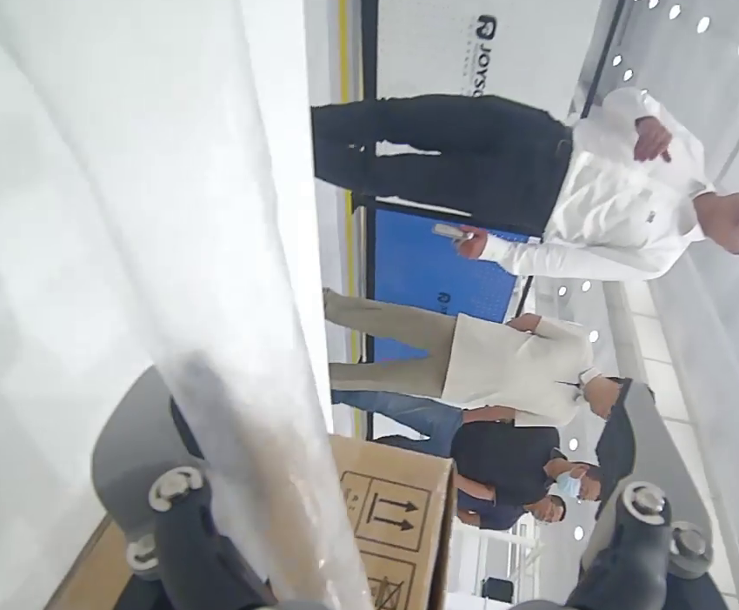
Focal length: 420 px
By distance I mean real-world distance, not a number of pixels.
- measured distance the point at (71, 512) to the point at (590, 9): 2.363 meters
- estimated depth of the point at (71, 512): 0.182 meters
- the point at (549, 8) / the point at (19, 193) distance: 2.288 meters
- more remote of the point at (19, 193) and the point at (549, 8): the point at (549, 8)
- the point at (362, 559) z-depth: 0.182 meters
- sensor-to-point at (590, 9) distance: 1.788 meters
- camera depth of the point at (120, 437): 0.084 meters
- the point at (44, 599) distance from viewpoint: 0.170 meters
